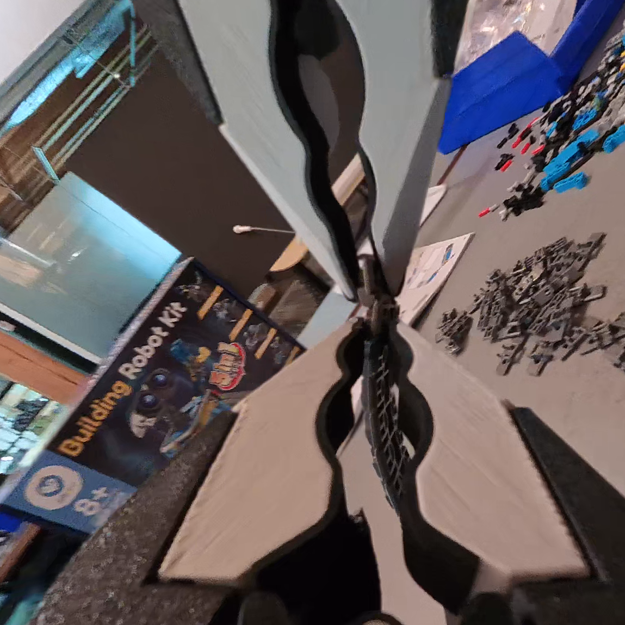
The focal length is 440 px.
- distance from camera to the grey table @ [623, 407]: 8.8 in
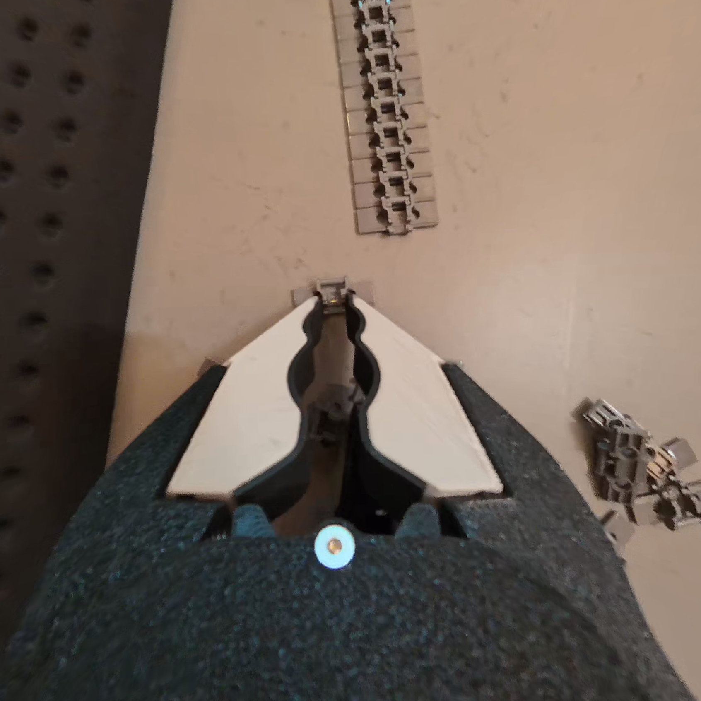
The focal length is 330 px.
- distance from camera to the black perforated mat @ [27, 151]: 5.3 in
